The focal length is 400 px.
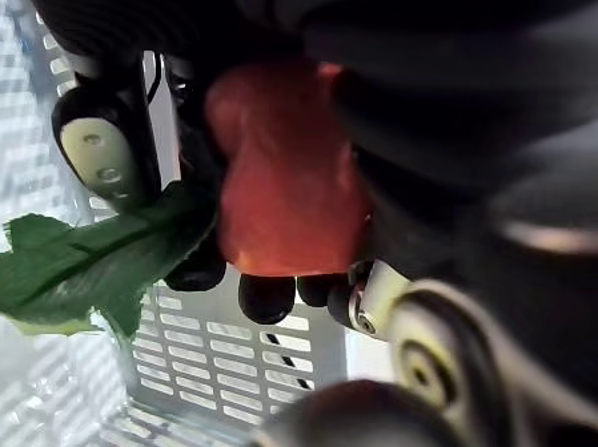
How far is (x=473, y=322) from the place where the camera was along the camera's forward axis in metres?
0.059

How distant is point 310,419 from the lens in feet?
0.191

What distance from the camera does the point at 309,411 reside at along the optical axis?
6.0cm

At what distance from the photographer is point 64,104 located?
0.320 ft

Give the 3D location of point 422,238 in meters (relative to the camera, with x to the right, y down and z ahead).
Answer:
(0.021, 0.003, 0.070)

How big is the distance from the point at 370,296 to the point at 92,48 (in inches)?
3.47

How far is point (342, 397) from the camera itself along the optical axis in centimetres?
6.0

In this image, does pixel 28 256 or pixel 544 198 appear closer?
pixel 544 198

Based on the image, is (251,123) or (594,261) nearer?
(594,261)

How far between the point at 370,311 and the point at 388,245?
0.108 feet

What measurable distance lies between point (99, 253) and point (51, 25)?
0.056 meters

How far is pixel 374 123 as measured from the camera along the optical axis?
0.210 feet

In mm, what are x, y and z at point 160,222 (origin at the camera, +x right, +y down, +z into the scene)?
(-40, 0, 115)

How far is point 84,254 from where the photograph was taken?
0.359 feet

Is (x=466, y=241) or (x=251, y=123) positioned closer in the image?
(x=466, y=241)

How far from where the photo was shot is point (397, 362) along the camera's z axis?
75 mm

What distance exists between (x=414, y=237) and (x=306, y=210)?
0.030m

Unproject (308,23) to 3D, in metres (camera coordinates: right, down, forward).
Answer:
(0.001, -0.030, 0.062)

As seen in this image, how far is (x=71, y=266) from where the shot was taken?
109 millimetres

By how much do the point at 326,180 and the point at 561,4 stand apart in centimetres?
5.6

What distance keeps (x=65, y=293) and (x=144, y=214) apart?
0.030m
